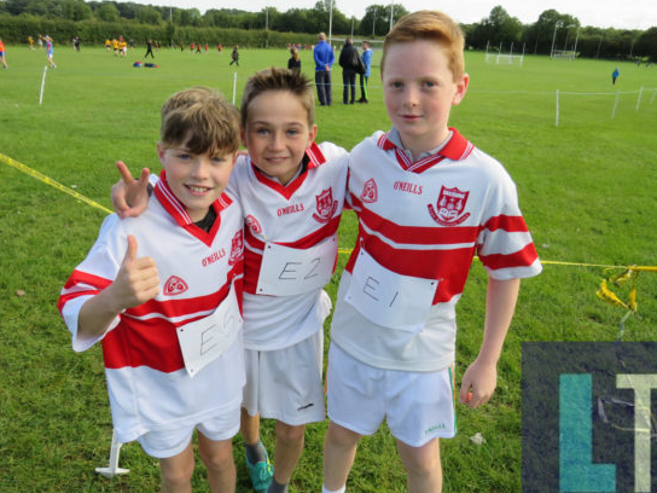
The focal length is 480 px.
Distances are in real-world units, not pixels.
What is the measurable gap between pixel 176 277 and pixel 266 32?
219ft

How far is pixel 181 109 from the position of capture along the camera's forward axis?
1.59m

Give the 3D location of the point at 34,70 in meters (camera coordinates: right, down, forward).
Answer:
(-13.53, -8.08, 21.47)

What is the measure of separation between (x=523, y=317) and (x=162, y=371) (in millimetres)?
3342

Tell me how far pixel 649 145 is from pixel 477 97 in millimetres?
8057

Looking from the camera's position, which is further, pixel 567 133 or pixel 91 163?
pixel 567 133

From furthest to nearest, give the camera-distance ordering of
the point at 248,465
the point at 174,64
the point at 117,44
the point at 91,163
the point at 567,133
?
the point at 117,44 > the point at 174,64 > the point at 567,133 > the point at 91,163 > the point at 248,465

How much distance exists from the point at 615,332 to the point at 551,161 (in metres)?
5.89

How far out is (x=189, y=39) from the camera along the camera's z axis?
56.1 m

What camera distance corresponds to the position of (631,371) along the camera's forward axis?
354cm

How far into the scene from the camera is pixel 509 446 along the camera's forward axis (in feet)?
9.41

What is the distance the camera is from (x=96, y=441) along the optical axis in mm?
2728

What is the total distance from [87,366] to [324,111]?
11115mm

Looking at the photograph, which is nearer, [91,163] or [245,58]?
[91,163]

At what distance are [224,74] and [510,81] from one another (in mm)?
15328

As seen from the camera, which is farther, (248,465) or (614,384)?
(614,384)

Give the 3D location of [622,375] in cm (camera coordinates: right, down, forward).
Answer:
(208, 91, 348)

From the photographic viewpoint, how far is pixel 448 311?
5.99ft

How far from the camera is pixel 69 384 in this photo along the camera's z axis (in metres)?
3.12

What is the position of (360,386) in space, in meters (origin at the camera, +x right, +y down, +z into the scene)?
(0.12, 0.55, 1.90)

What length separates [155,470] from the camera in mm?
2585

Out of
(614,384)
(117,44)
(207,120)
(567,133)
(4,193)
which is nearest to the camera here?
(207,120)

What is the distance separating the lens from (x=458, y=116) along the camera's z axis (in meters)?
13.4
